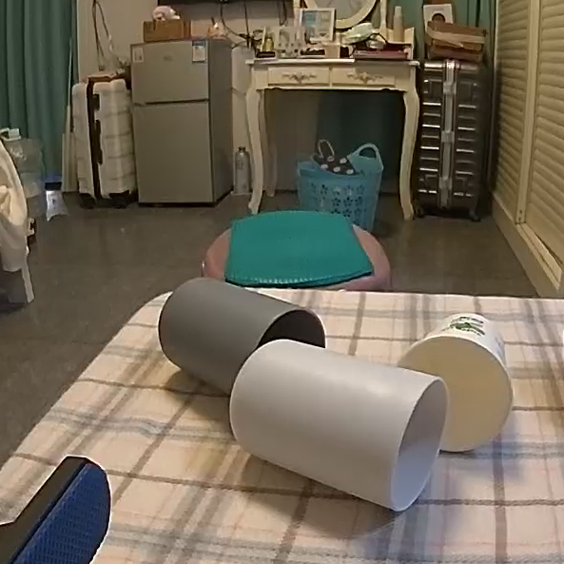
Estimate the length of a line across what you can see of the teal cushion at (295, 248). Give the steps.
True size ≈ 18.2 cm
Edges: (229, 248), (362, 248)
Size in pixels = 362 - 229 = 133 px
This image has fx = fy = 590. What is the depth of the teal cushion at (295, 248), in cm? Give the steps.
Distance = focal length · true size / size in pixels = 590 · 18.2 / 133 = 80.7 cm
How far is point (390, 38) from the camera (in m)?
2.553
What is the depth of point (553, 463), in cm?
32.0
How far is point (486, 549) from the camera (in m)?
0.261
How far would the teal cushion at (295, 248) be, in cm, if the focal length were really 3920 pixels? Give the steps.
Distance = focal length · true size / size in pixels = 3920 · 18.2 / 133 = 536.4 cm
